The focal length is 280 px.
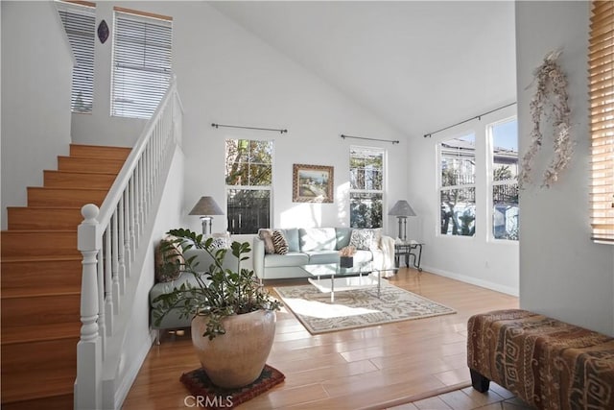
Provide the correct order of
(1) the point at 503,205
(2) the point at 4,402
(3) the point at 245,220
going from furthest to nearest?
(3) the point at 245,220 > (1) the point at 503,205 > (2) the point at 4,402

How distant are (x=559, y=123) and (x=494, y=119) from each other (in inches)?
109

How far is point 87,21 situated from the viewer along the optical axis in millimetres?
4359

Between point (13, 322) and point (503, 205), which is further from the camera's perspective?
point (503, 205)

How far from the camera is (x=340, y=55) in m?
4.58

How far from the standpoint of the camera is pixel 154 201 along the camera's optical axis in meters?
2.60

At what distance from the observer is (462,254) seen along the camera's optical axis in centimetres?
469

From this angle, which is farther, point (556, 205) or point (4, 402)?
point (556, 205)

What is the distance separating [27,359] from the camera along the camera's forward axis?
5.15ft

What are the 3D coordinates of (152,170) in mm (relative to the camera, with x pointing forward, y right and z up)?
(2574, -1406, 314)

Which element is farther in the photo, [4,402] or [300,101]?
[300,101]

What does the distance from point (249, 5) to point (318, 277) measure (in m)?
4.25

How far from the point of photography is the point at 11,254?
2086mm

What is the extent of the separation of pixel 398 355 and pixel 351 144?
418 centimetres

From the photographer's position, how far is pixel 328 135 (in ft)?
18.0

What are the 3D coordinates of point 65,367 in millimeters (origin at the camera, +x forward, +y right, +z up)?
(1591, -1354, -910)

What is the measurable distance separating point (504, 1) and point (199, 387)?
14.1ft

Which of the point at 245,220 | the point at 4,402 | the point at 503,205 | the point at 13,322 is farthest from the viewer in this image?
the point at 245,220

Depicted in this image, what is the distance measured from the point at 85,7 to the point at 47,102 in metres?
2.72

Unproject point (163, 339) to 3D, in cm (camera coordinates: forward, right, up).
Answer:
(254, -128, -120)

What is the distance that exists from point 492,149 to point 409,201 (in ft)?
6.44

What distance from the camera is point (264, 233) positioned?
4.59 metres

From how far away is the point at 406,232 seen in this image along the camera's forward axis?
5.82m
